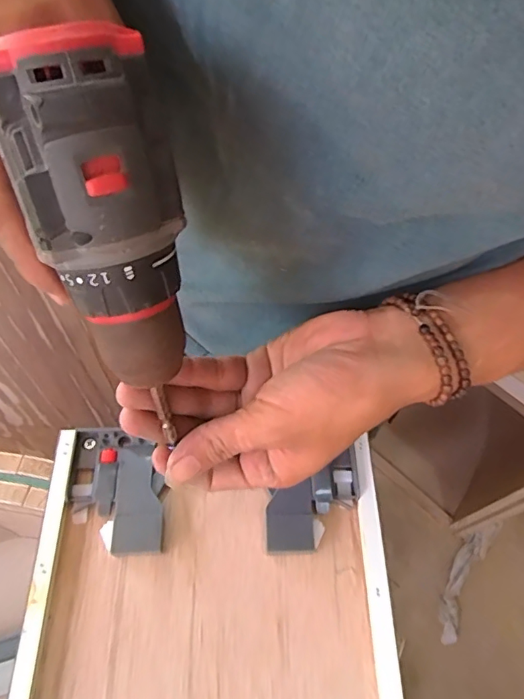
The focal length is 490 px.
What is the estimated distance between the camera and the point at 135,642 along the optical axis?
0.873 feet

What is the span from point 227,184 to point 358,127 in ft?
0.329

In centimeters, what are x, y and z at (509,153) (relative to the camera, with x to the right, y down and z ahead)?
(8.1, -6.4, 16.2)

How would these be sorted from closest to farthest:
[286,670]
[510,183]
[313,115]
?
[510,183], [313,115], [286,670]

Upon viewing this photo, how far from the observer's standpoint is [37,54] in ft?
0.476

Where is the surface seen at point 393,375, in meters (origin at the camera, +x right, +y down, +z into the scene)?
(0.062, 0.012, 0.233)

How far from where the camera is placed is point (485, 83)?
0.490 ft

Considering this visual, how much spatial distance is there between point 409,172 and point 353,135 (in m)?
0.026

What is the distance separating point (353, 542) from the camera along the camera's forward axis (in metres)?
0.299

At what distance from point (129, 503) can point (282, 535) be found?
9.3 cm

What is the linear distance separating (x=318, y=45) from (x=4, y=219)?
0.437ft

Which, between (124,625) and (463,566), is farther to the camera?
(463,566)

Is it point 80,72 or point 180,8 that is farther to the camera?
point 180,8

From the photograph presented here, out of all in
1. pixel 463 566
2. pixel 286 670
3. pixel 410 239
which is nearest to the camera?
pixel 410 239

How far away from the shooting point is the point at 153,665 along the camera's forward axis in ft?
0.855

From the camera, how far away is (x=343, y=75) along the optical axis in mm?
178

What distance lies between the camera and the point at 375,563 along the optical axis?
28.5 cm

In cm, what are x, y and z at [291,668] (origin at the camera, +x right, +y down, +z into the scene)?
(1.6, 17.0, 26.3)

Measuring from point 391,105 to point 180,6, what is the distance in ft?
0.349

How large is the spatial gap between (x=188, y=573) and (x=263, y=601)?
46mm

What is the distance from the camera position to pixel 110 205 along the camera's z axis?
0.166m

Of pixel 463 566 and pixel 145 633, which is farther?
pixel 463 566

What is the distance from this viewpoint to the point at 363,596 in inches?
11.12
